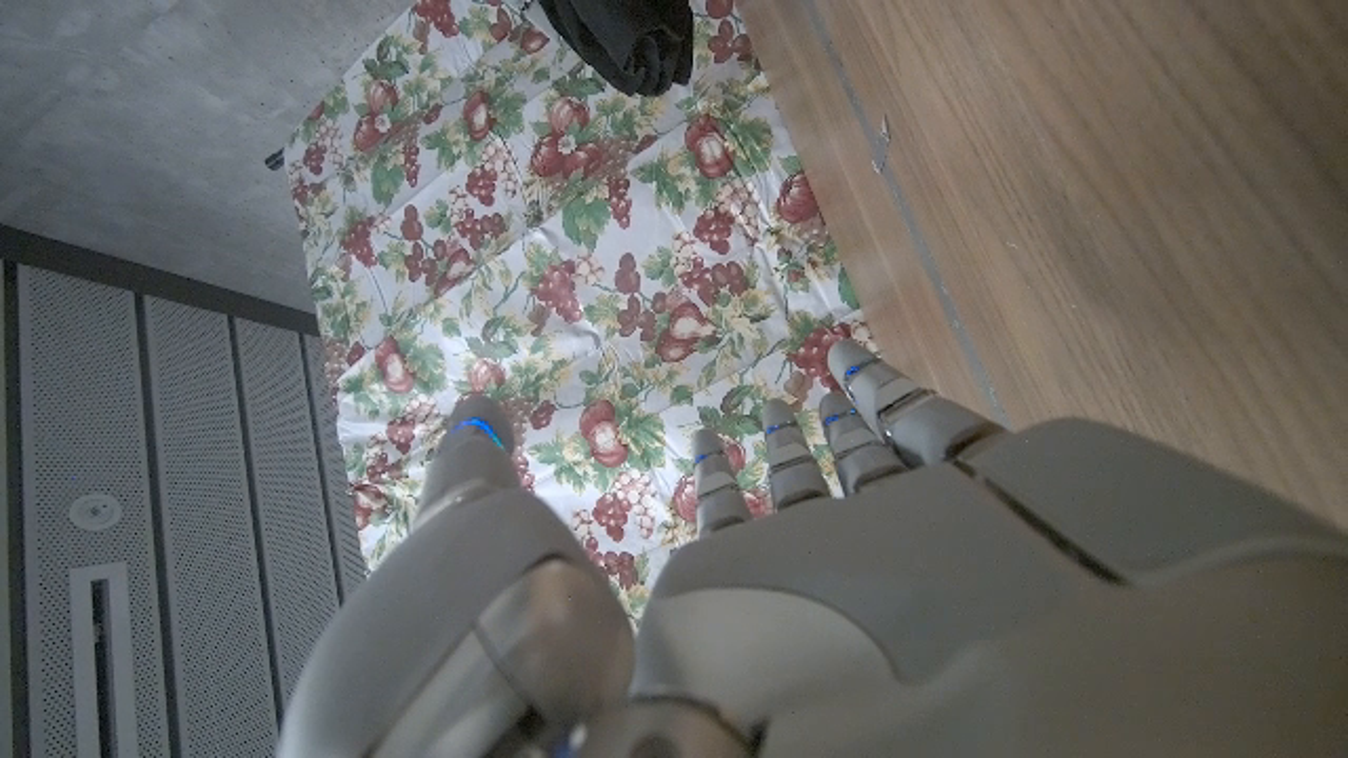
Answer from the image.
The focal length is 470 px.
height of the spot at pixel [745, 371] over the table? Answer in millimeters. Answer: 162
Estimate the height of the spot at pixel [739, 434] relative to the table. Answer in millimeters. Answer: 194
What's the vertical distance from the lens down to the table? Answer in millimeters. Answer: 121
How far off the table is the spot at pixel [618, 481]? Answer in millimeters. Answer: 380
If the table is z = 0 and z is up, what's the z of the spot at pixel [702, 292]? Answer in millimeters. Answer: 183
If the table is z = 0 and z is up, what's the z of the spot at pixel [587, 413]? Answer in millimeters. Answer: 389
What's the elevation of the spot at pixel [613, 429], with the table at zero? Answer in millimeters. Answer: 355
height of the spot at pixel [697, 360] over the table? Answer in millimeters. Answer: 219
